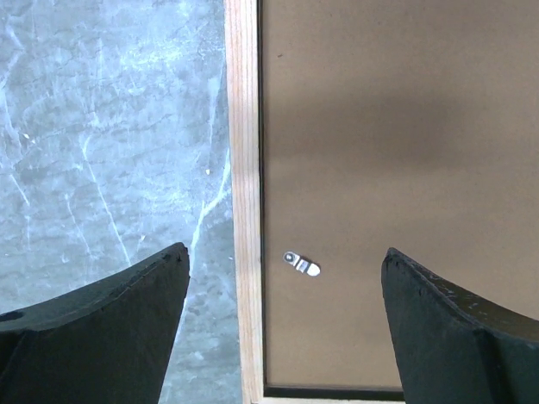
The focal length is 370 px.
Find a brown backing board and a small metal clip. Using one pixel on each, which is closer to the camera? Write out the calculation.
Brown backing board: pixel (465, 121), depth ≈ 19.8 cm
Small metal clip: pixel (297, 262), depth ≈ 22.8 cm
Depths: 19.8 < 22.8
Closer to the camera: brown backing board
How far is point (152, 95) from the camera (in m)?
0.20
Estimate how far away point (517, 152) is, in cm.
20.4
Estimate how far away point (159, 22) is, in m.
0.18
